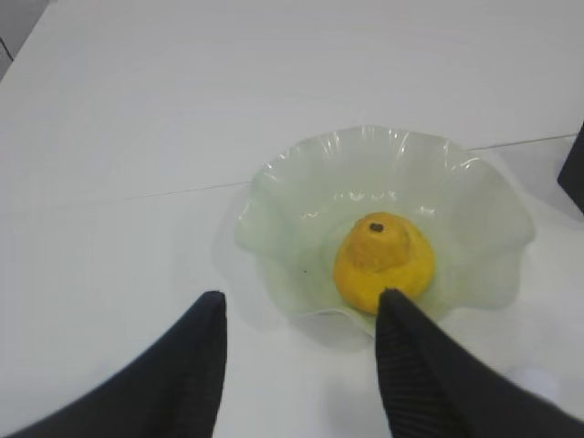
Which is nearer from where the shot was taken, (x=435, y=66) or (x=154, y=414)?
(x=154, y=414)

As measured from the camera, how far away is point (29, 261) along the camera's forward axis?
15.88 inches

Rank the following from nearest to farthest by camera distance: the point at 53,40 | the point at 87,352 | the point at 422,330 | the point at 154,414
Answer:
the point at 154,414 < the point at 422,330 < the point at 87,352 < the point at 53,40

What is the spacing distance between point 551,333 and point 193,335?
31.5cm

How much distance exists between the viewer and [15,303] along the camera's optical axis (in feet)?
1.221

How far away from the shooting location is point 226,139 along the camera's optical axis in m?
0.518

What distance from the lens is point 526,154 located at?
0.465m

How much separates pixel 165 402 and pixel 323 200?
348mm

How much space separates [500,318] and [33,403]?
13.25 inches

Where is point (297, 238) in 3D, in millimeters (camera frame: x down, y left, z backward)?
(30, -4, -391)

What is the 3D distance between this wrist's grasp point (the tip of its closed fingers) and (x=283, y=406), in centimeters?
20.5

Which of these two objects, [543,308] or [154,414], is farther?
[543,308]

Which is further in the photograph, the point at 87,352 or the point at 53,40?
the point at 53,40

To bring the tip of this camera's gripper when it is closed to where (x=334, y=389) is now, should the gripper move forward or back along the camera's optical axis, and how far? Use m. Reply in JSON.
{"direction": "forward", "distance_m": 0.184}

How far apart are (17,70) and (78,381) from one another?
543 mm

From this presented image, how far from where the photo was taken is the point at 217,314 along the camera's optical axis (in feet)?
0.346

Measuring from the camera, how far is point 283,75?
24.28 inches

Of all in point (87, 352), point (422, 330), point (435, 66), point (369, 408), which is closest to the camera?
point (422, 330)

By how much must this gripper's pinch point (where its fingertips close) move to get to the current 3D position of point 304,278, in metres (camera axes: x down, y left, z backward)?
(0.029, -0.007, -0.245)

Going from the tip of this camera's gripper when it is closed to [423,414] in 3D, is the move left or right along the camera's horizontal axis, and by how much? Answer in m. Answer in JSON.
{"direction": "right", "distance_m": 0.022}

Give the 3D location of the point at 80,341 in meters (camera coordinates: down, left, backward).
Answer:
(0.104, 0.160, -0.343)

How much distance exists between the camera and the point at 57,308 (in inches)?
14.41

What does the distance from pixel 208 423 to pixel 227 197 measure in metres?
0.354

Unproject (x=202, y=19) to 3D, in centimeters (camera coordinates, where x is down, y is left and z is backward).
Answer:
(-31.3, 15.4, -76.7)

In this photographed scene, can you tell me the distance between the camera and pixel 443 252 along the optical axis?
1.238 ft

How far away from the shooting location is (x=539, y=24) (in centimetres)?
67.5

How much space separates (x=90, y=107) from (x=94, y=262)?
0.272m
